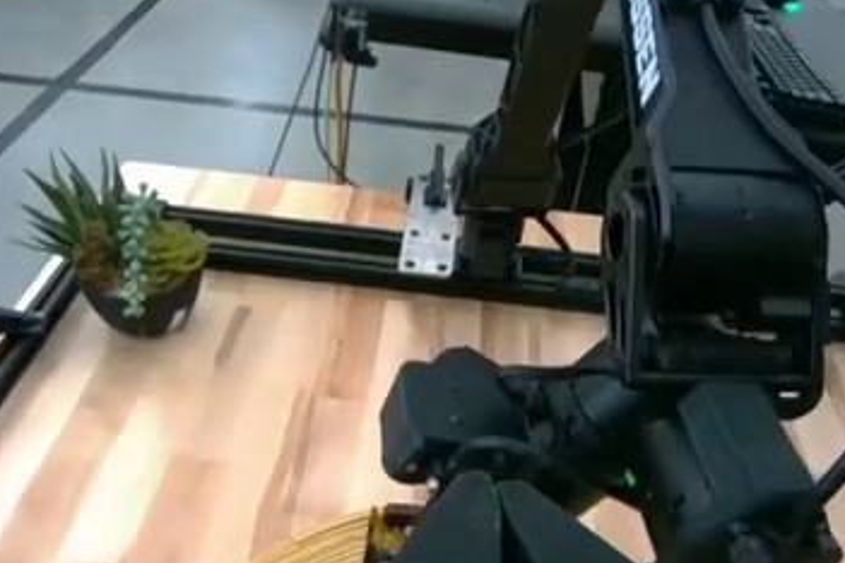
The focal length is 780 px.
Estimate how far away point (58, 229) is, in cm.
60.8
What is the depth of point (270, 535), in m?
0.522
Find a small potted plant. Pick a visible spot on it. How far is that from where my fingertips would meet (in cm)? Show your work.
Where the fingertips would meet: pixel (505, 511), depth ~ 11.0 cm
Small potted plant: pixel (133, 251), depth ~ 60.6 cm
Forward = object depth - fingertip depth = 60.6 - 11.0 = 49.6 cm
Right of the fingertips ~ -24.3 cm
Down from the fingertips ~ -11.6 cm
Straight-line distance = sqrt(forward**2 + right**2 + down**2) = sqrt(49.6**2 + (-24.3)**2 + (-11.6)**2) = 56.4 cm
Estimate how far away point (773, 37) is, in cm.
108.1
